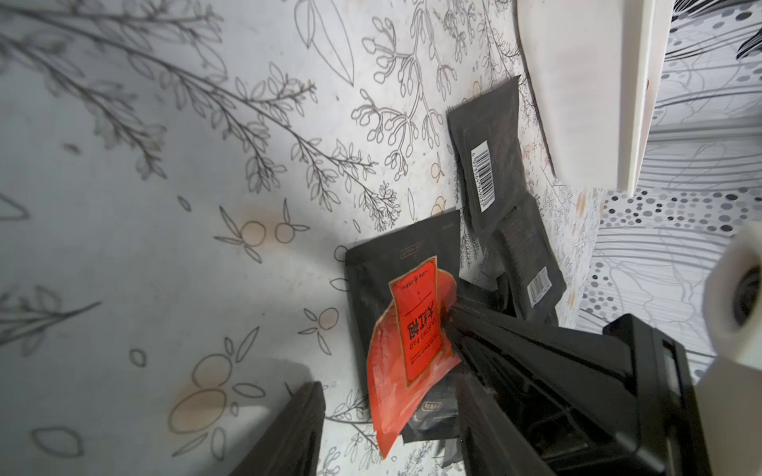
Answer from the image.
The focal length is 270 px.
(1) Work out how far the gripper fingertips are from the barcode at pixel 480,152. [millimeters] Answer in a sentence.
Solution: Measured at the fingertips, my distance to the barcode at pixel 480,152 is 123 mm.
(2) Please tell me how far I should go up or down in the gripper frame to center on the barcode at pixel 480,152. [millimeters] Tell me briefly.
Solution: The gripper should go 61 mm up.
